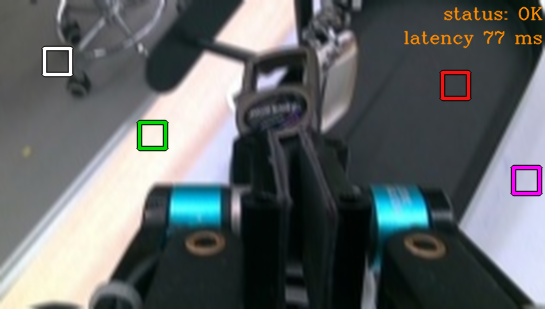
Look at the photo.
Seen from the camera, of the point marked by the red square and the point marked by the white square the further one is the point marked by the white square.
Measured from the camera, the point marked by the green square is 410 mm away.
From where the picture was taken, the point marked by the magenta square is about 323 mm away.
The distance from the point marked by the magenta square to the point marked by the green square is 291 mm.
